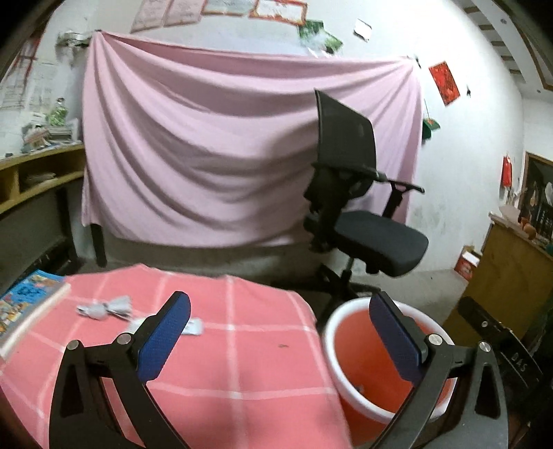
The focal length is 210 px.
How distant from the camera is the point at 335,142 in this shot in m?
0.718

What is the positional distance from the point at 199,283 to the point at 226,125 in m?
0.759

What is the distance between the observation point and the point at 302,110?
871mm

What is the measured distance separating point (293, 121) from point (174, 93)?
57.2 cm

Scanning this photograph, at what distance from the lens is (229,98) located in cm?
77.6

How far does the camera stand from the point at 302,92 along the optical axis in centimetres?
81.2

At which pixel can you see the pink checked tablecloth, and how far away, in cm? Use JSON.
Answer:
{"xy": [242, 373], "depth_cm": 19.1}

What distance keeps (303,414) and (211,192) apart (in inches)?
35.64

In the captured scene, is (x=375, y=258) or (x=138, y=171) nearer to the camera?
(x=375, y=258)

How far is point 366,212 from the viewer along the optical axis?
96.0 cm

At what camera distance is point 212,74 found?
0.708 meters

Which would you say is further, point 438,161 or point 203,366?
point 438,161

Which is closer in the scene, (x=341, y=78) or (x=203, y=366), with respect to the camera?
(x=203, y=366)

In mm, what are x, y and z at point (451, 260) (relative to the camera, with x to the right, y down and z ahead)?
(1786, 279, 1622)

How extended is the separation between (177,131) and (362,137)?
32.93 inches

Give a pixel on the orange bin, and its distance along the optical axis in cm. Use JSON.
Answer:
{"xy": [359, 359], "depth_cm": 40.0}

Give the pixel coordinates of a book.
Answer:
[24,304]

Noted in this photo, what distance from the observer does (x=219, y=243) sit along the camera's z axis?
1002mm

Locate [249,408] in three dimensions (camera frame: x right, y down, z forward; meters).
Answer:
(-0.027, 0.167, 0.150)

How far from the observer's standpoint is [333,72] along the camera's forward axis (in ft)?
2.639
